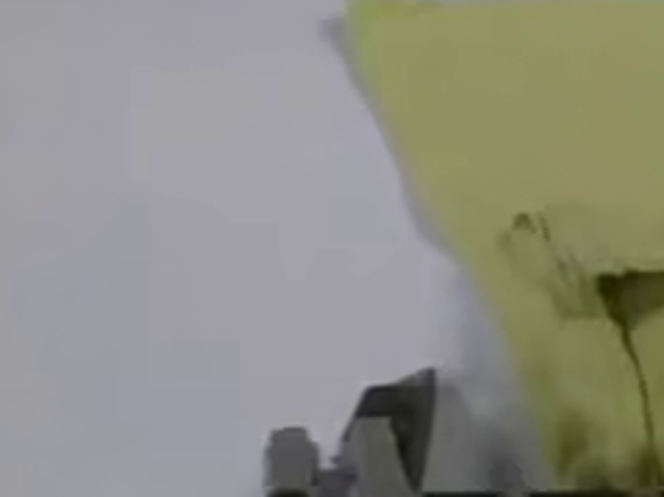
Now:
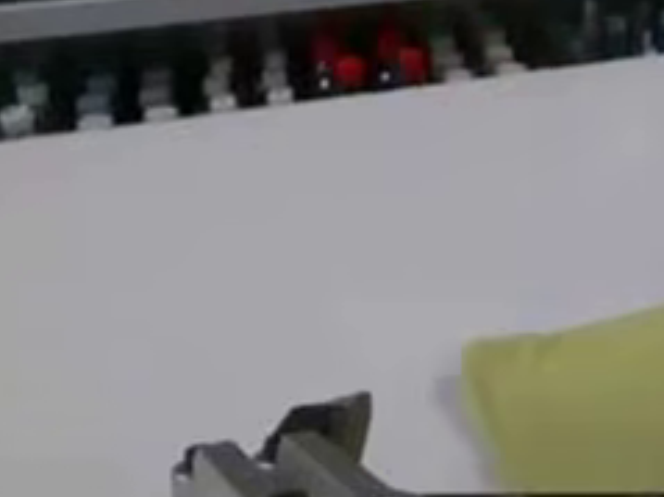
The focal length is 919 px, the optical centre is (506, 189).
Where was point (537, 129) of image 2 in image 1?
out of view
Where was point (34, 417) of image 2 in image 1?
out of view
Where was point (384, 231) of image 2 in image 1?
[222, 31]
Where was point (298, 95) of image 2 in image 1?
out of view
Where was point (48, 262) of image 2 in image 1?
out of view
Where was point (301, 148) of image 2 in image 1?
out of view
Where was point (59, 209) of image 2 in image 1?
out of view
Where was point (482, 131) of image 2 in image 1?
out of view
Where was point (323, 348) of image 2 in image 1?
[117, 135]
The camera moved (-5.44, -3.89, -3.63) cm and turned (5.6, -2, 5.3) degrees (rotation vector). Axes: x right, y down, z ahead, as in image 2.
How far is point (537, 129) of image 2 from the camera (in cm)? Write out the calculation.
Same point in image 1: out of view, so can't triangulate
Depth: about 53.3 cm
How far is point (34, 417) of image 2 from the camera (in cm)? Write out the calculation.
Same point in image 1: out of view, so can't triangulate
Depth: about 33.7 cm
